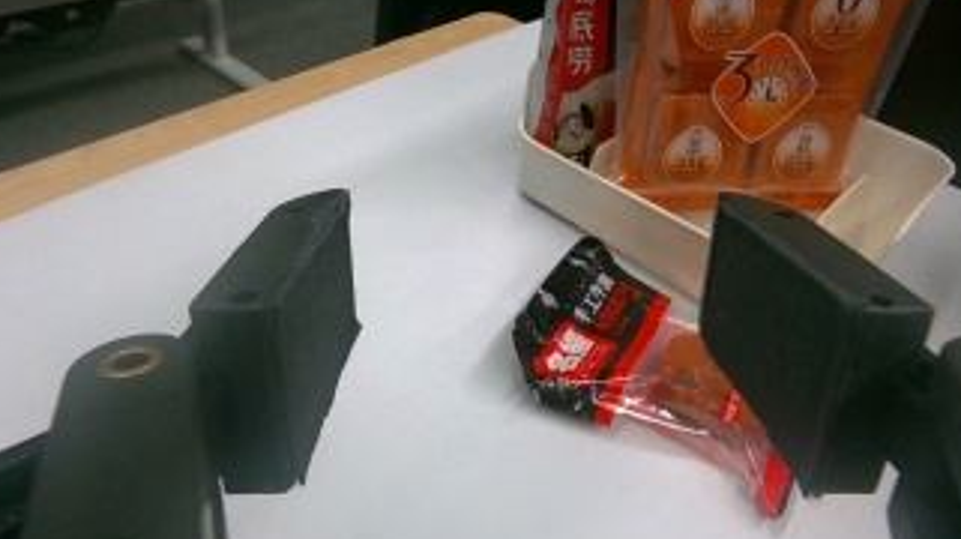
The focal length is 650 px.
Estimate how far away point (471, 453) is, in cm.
29.7
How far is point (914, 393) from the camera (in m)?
0.075
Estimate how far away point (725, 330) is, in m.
0.102
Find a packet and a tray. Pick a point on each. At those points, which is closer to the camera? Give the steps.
Packet: pixel (636, 366), depth ≈ 32.4 cm
Tray: pixel (890, 181), depth ≈ 40.7 cm
Depths: 32.4 < 40.7
Closer to the camera: packet
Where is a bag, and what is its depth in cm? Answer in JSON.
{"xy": [755, 46], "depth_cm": 35.3}
